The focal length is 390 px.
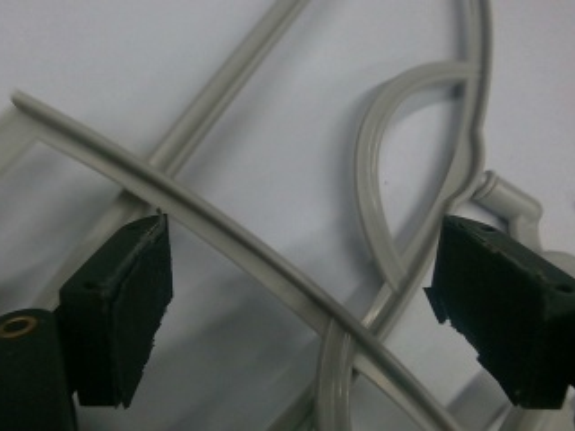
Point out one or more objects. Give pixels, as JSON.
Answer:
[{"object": "hanger bar", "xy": [248, 257]}]

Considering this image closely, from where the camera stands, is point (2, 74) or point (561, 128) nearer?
point (2, 74)

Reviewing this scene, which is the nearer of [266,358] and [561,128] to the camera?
[266,358]

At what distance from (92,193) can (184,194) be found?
0.03 metres

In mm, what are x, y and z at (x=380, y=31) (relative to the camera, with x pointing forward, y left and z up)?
(202, -47, 95)

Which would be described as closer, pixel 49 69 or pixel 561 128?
pixel 49 69

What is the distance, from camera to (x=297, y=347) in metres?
0.13

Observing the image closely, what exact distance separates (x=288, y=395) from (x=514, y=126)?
166mm

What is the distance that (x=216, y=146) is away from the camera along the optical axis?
0.499 feet

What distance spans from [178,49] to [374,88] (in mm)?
91

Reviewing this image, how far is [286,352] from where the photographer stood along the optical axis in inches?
4.98

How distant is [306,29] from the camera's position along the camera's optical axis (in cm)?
19.0

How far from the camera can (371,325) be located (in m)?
0.14

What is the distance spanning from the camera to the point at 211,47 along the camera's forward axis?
173 mm

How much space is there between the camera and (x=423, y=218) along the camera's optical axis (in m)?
0.16

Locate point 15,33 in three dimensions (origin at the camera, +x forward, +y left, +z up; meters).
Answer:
(0.153, 0.111, 0.075)

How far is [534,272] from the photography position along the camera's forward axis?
0.07 m

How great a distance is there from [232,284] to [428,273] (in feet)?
0.24
